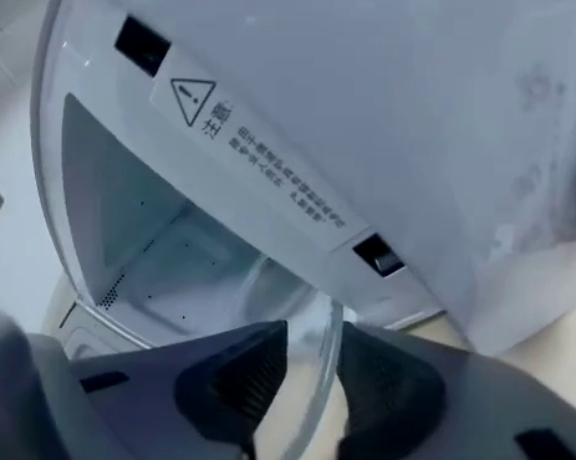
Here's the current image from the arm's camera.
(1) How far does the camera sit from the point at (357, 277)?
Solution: 7.1 cm
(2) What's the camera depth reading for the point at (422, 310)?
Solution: 7.8 cm
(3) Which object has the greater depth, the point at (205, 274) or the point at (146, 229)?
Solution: the point at (205, 274)
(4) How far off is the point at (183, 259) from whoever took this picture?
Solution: 35.0 cm
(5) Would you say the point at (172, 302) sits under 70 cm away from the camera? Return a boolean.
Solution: true
